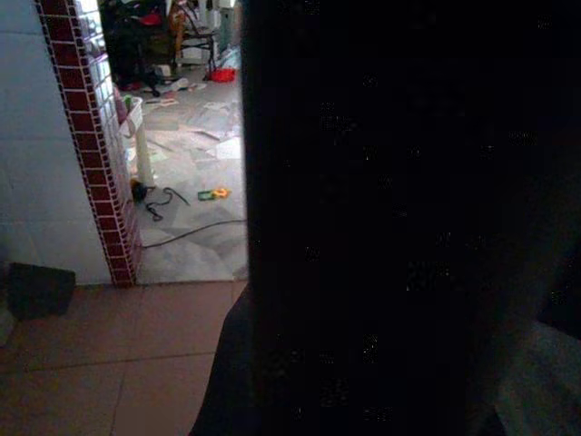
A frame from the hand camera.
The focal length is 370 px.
ok so point 286,382 and point 110,252, which one is further away from the camera in this shot
Answer in a sentence.
=> Point 110,252, it's more distant.
Roughly how far is point 124,269 from point 327,301 in the actual scene? Tell me briefly.
=> 1203 mm
Please report the distance between the lens and point 86,141. Answer in a sentence.
=> It's 918 mm away.
Say whether point 327,301 sits closer to the lens than point 124,269 does. (Y/N)
=> Y
What is the distance between the camera and point 535,141? Tell me briefly.
=> Depth: 55 mm.
